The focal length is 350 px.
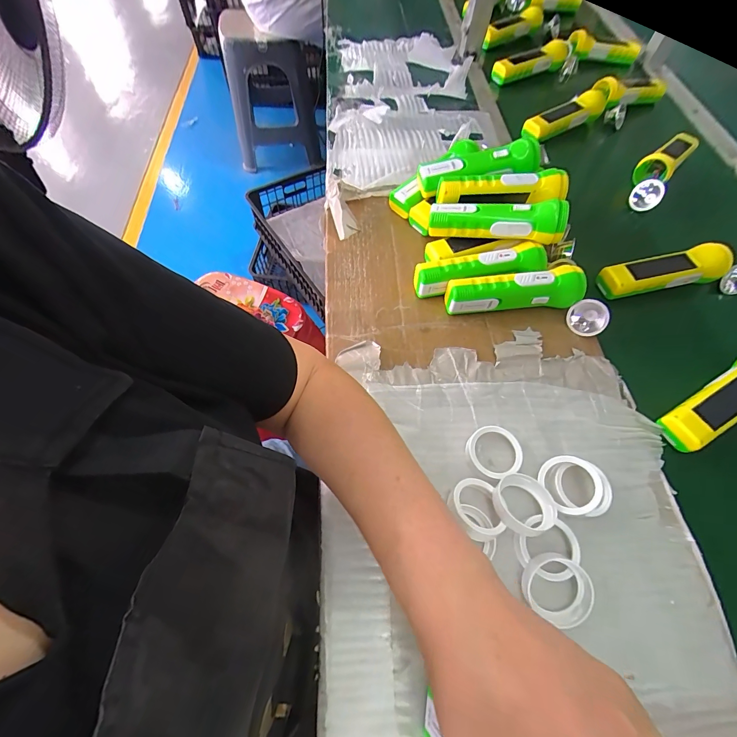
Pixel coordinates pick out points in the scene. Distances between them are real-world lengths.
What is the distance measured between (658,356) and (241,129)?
1261mm

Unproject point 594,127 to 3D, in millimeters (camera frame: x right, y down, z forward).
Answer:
(347, -370, 543)

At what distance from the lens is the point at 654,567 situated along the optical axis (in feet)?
1.00

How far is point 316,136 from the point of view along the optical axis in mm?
1132

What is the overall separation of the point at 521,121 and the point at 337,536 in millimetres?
751

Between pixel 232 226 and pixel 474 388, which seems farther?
pixel 232 226

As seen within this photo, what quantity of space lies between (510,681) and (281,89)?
1.40 m

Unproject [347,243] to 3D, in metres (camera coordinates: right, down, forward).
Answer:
(-0.028, -0.167, 0.470)

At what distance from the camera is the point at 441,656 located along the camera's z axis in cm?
16.9

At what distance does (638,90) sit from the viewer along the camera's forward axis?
1.529ft

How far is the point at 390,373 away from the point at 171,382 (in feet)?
0.81

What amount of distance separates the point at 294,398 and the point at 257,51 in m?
0.99

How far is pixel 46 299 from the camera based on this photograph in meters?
0.14

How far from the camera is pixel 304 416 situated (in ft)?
0.88

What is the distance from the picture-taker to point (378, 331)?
1.378ft

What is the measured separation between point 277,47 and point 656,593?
3.935 feet

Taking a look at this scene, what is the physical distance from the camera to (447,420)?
37.3 cm

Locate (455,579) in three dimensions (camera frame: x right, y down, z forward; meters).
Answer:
(0.046, 0.111, 0.186)

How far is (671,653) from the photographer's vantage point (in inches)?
10.91

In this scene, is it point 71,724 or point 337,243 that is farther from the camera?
point 337,243

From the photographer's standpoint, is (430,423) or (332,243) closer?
(430,423)

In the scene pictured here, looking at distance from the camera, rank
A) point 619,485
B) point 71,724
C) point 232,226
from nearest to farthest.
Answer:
point 71,724 → point 619,485 → point 232,226

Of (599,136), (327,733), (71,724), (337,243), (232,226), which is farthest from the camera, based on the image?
(232,226)
